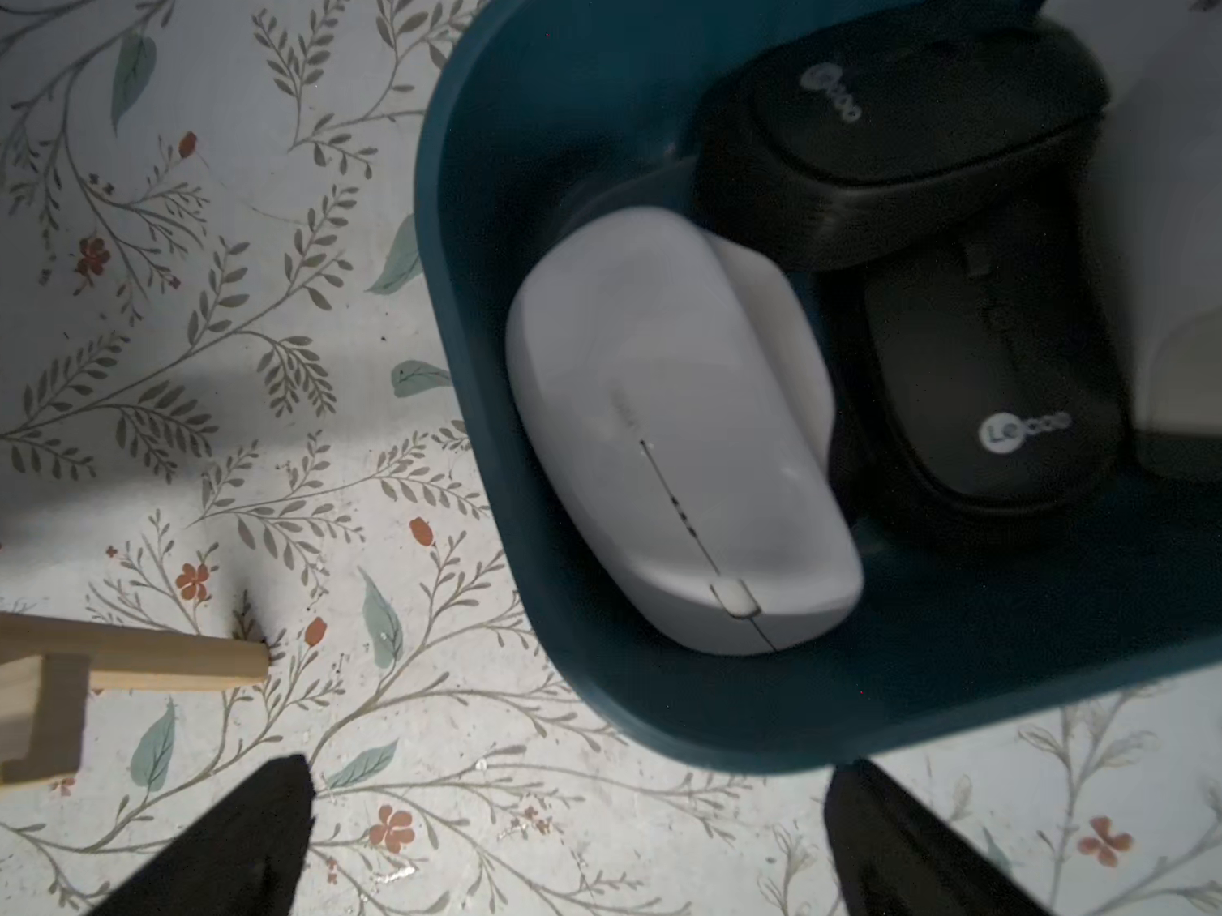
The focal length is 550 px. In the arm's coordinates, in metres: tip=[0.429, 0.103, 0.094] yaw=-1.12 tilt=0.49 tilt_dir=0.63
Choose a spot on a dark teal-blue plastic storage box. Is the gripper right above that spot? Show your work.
Dark teal-blue plastic storage box: at (468, 252)
Where the gripper would land: (604, 647)
Gap right in the picture ≈ -0.030 m
Gap up in the picture ≈ 0.100 m
Picture right, in the arm's axes = (cos(yaw), sin(yaw)) = (cos(-1.12), sin(-1.12)) = (0.436, -0.900)
Picture up, in the arm's axes = (-sin(yaw), cos(yaw)) = (0.900, 0.436)
Move = gap right × picture right + gap up × picture up = -0.030 × (0.436, -0.900) + 0.100 × (0.900, 0.436) = (0.077, 0.071) m
New position = tip + move = (0.429, 0.103) + (0.077, 0.071) = (0.506, 0.174) m
Length of the move = √(0.077² + 0.071²) = 0.105 m
Lined up (within 0.02 m)? 0.105 ≥ 0.02, so no
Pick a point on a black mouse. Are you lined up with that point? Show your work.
Black mouse: at (992, 396)
Where the gripper would land: (604, 647)
Gap right in the picture ≈ 0.099 m
Gap up in the picture ≈ 0.071 m
Picture right, in the arm's axes = (cos(yaw), sin(yaw)) = (cos(-1.12), sin(-1.12)) = (0.436, -0.900)
Picture up, in the arm's axes = (-sin(yaw), cos(yaw)) = (0.900, 0.436)
Move = gap right × picture right + gap up × picture up = 0.099 × (0.436, -0.900) + 0.071 × (0.900, 0.436) = (0.107, -0.058) m
New position = tip + move = (0.429, 0.103) + (0.107, -0.058) = (0.536, 0.045) m
Length of the move = √(0.107² + (-0.058)²) = 0.122 m
Lined up (within 0.02 m)? 0.122 ≥ 0.02, so no
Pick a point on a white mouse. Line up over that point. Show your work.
White mouse: at (671, 420)
Where the gripper would land: (604, 647)
Gap right in the picture ≈ 0.016 m
Gap up in the picture ≈ 0.062 m
Picture right, in the arm's axes = (cos(yaw), sin(yaw)) = (cos(-1.12), sin(-1.12)) = (0.436, -0.900)
Picture up, in the arm's axes = (-sin(yaw), cos(yaw)) = (0.900, 0.436)
Move = gap right × picture right + gap up × picture up = 0.016 × (0.436, -0.900) + 0.062 × (0.900, 0.436) = (0.063, 0.013) m
New position = tip + move = (0.429, 0.103) + (0.063, 0.013) = (0.492, 0.116) m
Length of the move = √(0.063² + 0.013²) = 0.064 m
Already lined up (within 0.02 m)? 0.064 ≥ 0.02, so no
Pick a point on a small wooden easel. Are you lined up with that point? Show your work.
Small wooden easel: at (31, 674)
Where the gripper would land: (604, 647)
Gap right in the picture ≈ -0.108 m
Gap up in the picture ≈ 0.013 m (measured in the arm's xy plane; from this camera angle, the point appears below the landing spot)
Picture right, in the arm's axes = (cos(yaw), sin(yaw)) = (cos(-1.12), sin(-1.12)) = (0.436, -0.900)
Picture up, in the arm's axes = (-sin(yaw), cos(yaw)) = (0.900, 0.436)
Move = gap right × picture right + gap up × picture up = -0.108 × (0.436, -0.900) + 0.013 × (0.900, 0.436) = (-0.035, 0.103) m
New position = tip + move = (0.429, 0.103) + (-0.035, 0.103) = (0.394, 0.206) m
Length of the move = √((-0.035)² + 0.103²) = 0.109 m
Lined up (within 0.02 m)? 0.109 ≥ 0.02, so no
